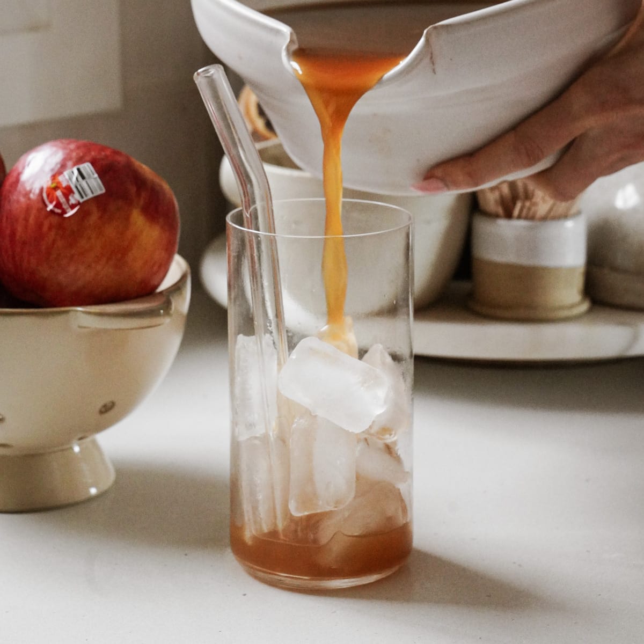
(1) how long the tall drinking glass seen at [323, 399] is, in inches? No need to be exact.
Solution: It's 6 inches long.
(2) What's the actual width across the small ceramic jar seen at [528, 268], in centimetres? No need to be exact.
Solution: Just about 6 centimetres.
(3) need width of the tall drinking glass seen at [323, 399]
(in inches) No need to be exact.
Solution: Probably around 3 inches.
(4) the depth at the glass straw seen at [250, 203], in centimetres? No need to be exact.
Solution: I'd estimate 62 centimetres.
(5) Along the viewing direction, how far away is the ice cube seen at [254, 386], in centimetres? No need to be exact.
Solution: Roughly 62 centimetres.
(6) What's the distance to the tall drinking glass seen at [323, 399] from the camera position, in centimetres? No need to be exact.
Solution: It's 59 centimetres away.
